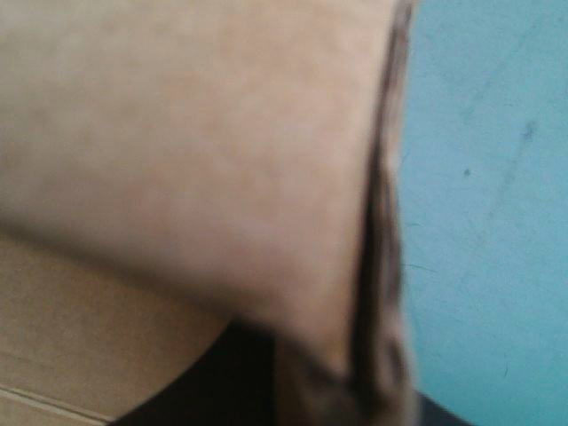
In camera coordinates, the spot at pixel [455, 184] has a depth of 218 mm.
Measured from the camera, the spot at pixel [532, 285] is 219 mm away.
The spot at pixel [490, 209] has a depth from the camera of 218 mm.
The spot at pixel [536, 256] has a depth from the camera of 218 mm.
